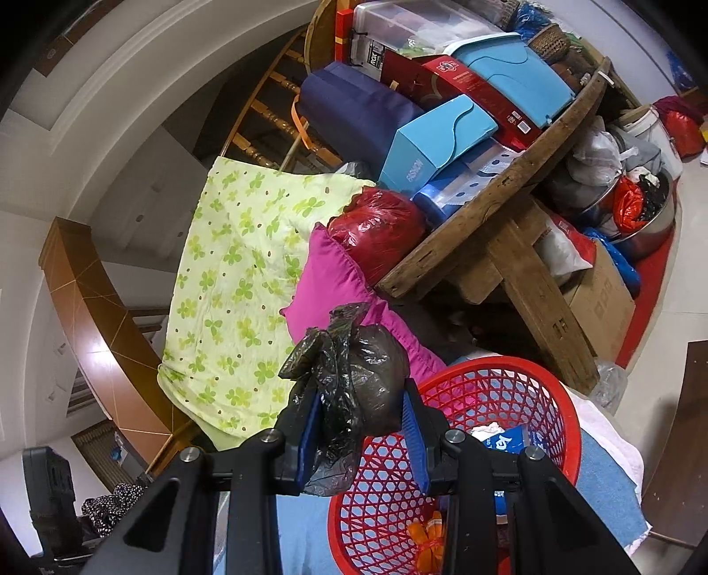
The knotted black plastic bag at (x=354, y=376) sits 4.4 in from the camera.
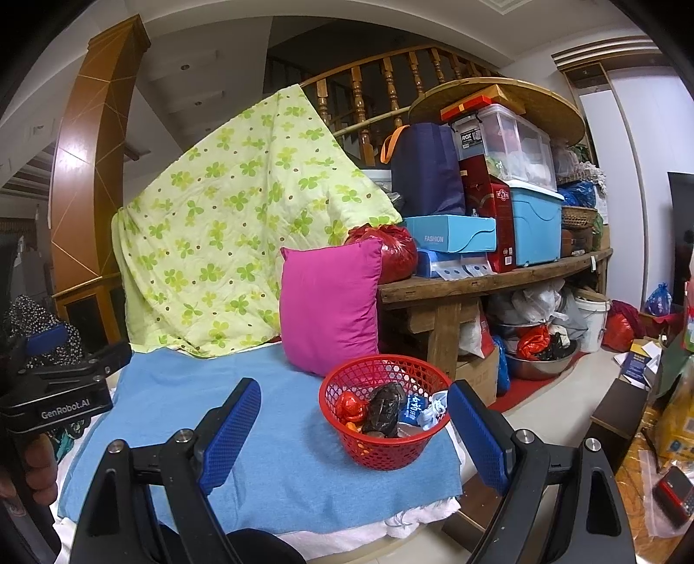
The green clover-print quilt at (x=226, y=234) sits 48.2 in from the camera.
